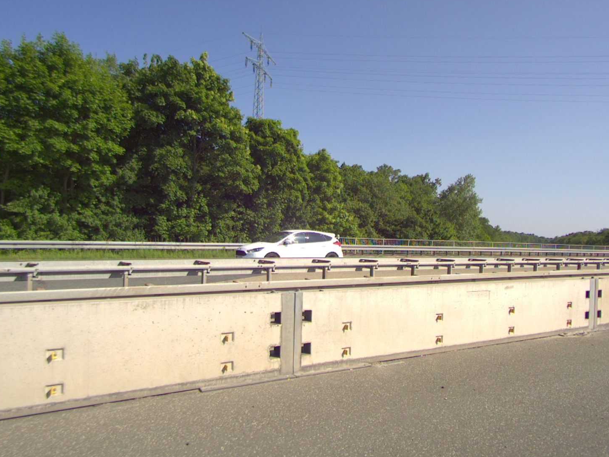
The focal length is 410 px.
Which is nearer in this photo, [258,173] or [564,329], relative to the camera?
[564,329]

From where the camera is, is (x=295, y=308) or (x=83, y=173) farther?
(x=83, y=173)

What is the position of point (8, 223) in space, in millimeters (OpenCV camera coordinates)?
(-13031, -229, 17784)

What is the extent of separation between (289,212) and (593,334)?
2239 centimetres

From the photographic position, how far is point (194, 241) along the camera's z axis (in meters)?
20.3

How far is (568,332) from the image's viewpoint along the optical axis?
6.79 m

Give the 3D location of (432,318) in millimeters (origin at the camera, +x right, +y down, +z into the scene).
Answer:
(1664, 1136, 5471)

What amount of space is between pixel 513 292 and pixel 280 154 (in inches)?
841

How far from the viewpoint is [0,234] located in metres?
17.6

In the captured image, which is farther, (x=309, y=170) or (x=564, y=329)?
(x=309, y=170)

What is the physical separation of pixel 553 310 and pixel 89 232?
66.5 ft

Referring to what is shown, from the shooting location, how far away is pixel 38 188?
58.1 feet

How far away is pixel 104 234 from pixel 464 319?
18.9 metres

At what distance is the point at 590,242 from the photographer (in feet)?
147

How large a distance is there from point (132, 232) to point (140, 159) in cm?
374

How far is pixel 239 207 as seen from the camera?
86.8 feet

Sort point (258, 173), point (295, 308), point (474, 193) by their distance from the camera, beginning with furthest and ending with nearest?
point (474, 193) → point (258, 173) → point (295, 308)

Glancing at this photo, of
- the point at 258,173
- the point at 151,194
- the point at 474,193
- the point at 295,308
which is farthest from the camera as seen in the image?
the point at 474,193

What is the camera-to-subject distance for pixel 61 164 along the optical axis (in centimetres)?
1930

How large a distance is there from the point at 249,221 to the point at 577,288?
68.3 feet

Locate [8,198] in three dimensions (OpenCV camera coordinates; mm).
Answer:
(-14513, -1430, 19822)

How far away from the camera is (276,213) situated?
2676 centimetres

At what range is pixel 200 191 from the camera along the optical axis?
23174mm
